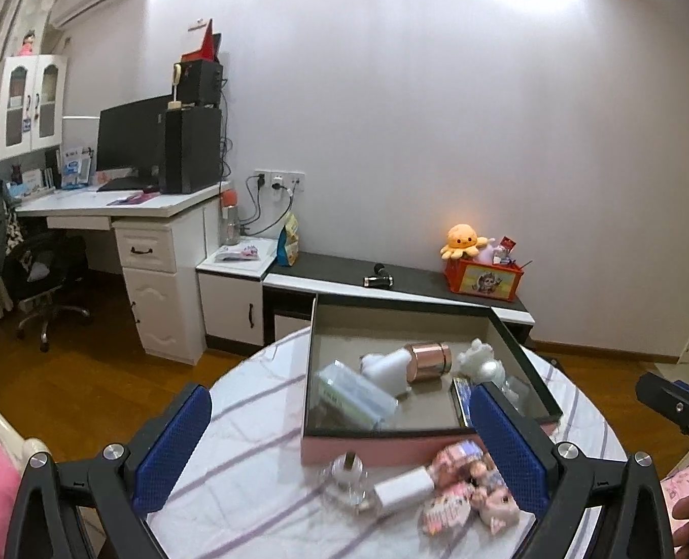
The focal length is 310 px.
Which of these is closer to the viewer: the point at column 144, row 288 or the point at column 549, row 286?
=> the point at column 144, row 288
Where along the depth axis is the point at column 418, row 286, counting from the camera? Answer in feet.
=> ~4.4 feet
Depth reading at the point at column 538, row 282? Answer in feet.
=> ~4.9 feet
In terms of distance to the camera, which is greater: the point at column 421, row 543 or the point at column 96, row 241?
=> the point at column 96, row 241
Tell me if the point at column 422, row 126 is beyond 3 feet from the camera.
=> yes
